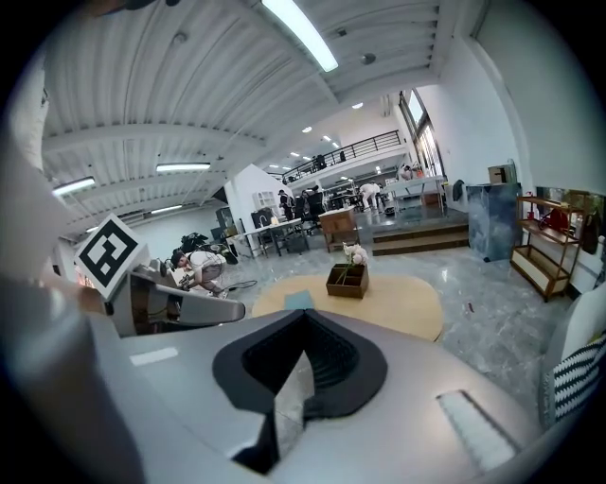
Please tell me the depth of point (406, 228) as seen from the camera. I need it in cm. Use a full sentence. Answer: The depth of point (406, 228) is 206 centimetres.
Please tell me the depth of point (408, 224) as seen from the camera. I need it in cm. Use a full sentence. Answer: The depth of point (408, 224) is 218 centimetres.
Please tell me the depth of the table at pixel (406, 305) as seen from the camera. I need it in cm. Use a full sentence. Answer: The depth of the table at pixel (406, 305) is 48 centimetres.
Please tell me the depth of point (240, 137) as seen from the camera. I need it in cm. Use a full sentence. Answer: The depth of point (240, 137) is 241 centimetres.
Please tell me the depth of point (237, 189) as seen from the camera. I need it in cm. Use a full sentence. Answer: The depth of point (237, 189) is 393 centimetres.
